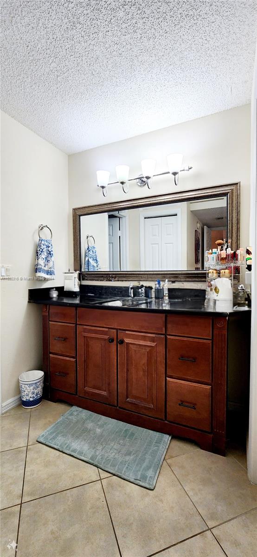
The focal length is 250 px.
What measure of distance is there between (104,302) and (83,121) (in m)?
1.57

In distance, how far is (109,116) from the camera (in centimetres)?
211

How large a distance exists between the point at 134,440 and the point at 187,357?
0.65 meters

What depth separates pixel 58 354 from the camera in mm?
2119

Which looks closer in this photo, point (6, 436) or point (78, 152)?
point (6, 436)

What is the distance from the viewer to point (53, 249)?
2.59 metres

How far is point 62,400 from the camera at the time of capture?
83.7 inches

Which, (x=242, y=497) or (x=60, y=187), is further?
(x=60, y=187)

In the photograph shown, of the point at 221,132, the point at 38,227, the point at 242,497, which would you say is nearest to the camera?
the point at 242,497

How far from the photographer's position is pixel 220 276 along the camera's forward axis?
1.92m

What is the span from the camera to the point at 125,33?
138 centimetres

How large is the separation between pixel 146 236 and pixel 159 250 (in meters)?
0.19

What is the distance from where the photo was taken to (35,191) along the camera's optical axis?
7.74ft

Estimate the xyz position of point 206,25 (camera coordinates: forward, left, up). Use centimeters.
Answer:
(134, -42, 135)

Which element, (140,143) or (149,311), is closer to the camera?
(149,311)

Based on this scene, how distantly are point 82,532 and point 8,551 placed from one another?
0.96ft

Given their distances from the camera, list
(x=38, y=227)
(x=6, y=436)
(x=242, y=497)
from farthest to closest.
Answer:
(x=38, y=227) > (x=6, y=436) > (x=242, y=497)

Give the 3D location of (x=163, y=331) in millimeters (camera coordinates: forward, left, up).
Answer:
(1663, -235, -348)

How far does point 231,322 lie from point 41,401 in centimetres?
171

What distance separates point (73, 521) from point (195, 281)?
5.54 feet

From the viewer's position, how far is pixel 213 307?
5.32 ft

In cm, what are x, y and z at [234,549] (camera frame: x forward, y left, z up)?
(101, -43, -109)

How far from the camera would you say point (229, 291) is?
1.68 metres
